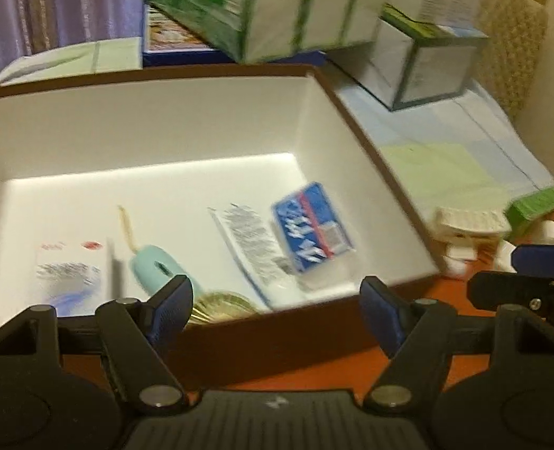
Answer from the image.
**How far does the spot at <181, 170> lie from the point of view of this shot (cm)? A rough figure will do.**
41

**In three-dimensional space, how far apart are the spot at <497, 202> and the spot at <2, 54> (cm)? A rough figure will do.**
161

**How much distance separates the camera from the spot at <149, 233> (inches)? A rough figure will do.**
14

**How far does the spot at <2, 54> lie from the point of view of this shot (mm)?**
1126

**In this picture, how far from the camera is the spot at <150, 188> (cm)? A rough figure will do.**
39

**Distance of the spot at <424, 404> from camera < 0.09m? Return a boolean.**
true

